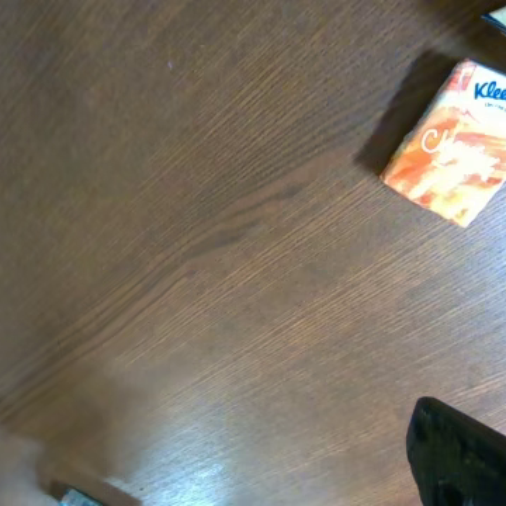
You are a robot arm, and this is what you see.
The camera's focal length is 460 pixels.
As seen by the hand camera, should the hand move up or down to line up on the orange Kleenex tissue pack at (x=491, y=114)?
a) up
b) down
a
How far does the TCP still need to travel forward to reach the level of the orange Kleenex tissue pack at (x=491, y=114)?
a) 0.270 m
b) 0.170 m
b
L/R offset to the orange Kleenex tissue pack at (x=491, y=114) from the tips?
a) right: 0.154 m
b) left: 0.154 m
a
